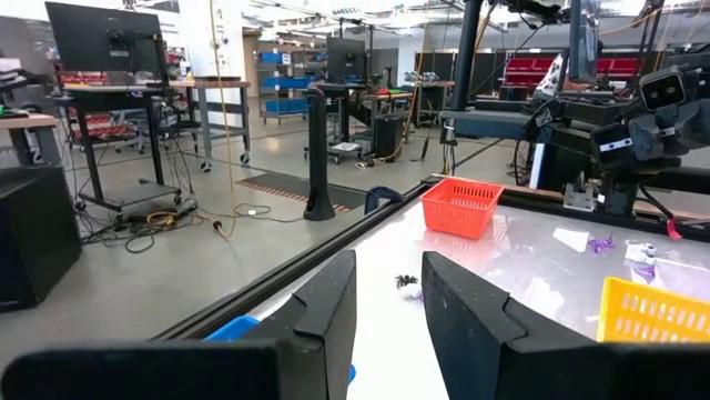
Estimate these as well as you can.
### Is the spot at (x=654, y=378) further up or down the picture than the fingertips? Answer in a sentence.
The spot at (x=654, y=378) is further down in the picture.

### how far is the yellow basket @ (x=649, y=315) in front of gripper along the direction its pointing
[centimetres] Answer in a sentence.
In the gripper's forward direction, the gap from the tips to the yellow basket @ (x=649, y=315) measures 20 cm.

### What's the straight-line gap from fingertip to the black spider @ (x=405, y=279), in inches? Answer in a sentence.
The Euclidean distance from the gripper fingertips to the black spider @ (x=405, y=279) is 14 in.

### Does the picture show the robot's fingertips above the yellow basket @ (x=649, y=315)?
Yes.

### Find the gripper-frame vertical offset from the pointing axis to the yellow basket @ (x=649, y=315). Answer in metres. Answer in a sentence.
The up/down move of the end effector in its own frame that lines it up with the yellow basket @ (x=649, y=315) is 0.17 m down.

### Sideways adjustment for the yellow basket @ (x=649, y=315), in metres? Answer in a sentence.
The off-center distance of the yellow basket @ (x=649, y=315) from the gripper centerline is 0.28 m to the right.

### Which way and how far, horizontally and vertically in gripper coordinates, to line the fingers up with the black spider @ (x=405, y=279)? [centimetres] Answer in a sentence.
In the gripper frame, pointing the fingers straight at the black spider @ (x=405, y=279) calls for a shift of 5 cm to the right and 18 cm down.

